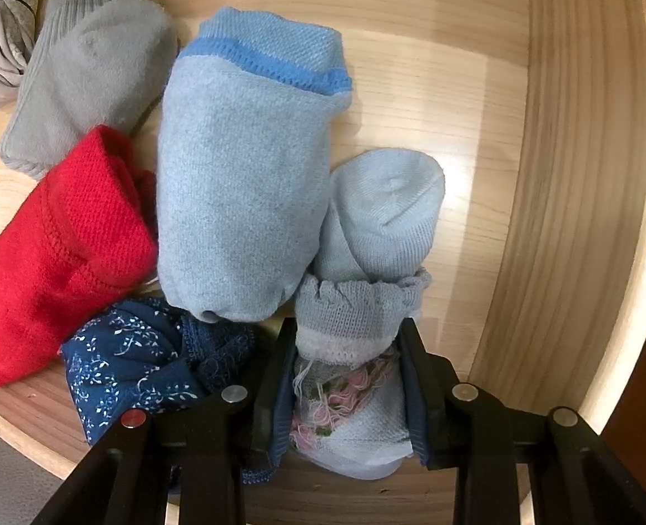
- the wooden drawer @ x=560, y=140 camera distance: 91 millimetres
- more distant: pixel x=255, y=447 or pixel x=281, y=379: pixel x=281, y=379
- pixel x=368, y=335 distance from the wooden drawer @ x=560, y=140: 94 millimetres
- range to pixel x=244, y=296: 92 millimetres
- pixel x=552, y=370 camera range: 87 millimetres
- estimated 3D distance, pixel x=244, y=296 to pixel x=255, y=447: 41 millimetres
